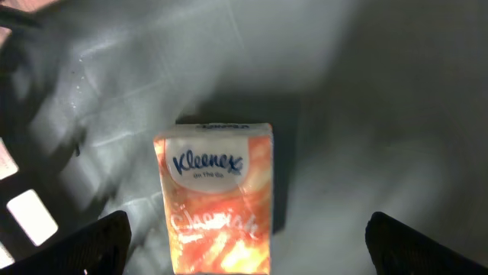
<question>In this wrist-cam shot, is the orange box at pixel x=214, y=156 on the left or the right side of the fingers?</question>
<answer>Left</answer>
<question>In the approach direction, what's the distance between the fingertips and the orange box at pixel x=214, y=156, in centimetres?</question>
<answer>Around 1.6 cm</answer>
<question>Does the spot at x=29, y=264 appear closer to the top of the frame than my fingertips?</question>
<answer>No</answer>
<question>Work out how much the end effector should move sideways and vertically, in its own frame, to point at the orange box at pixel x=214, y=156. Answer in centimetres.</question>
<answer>1.2 cm left and 2.2 cm up</answer>
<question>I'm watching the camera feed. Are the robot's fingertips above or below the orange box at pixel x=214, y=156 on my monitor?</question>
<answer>Below</answer>
